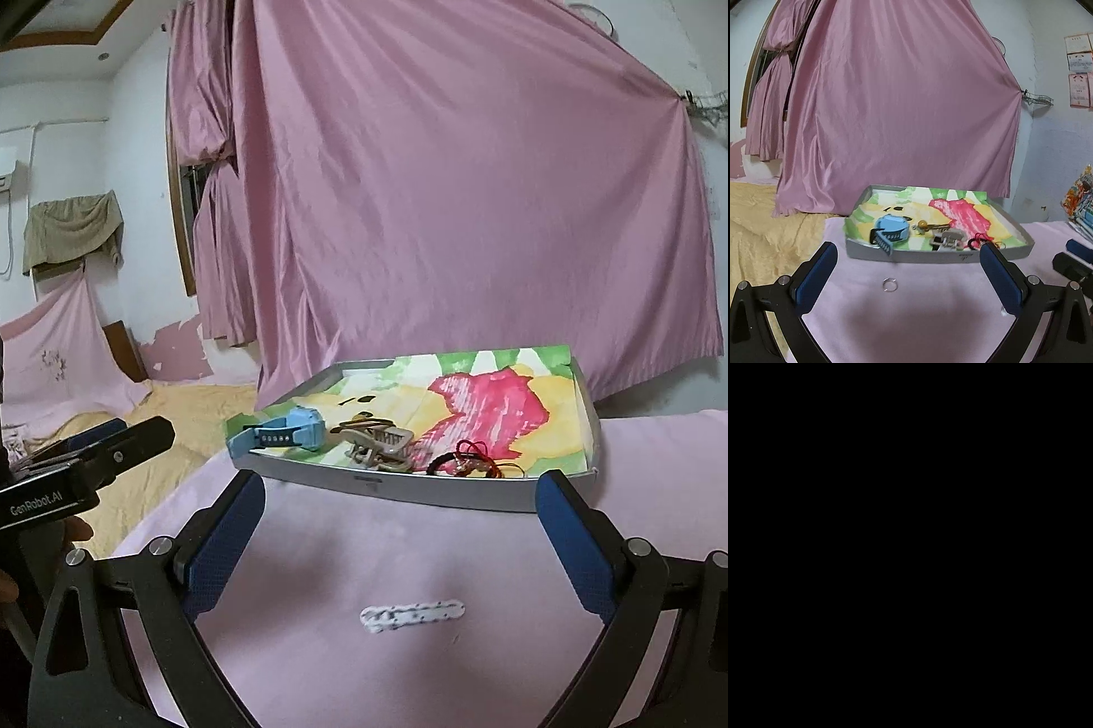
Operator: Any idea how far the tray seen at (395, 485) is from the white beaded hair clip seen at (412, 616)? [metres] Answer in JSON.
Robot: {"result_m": 0.100}
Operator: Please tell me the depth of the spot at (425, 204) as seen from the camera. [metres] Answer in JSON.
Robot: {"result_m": 0.944}
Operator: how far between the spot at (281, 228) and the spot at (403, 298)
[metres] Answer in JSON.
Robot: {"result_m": 0.502}
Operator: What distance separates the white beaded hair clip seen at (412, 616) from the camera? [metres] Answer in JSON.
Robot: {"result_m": 0.152}
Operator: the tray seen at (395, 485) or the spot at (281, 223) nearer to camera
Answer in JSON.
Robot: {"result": "tray seen at (395, 485)"}
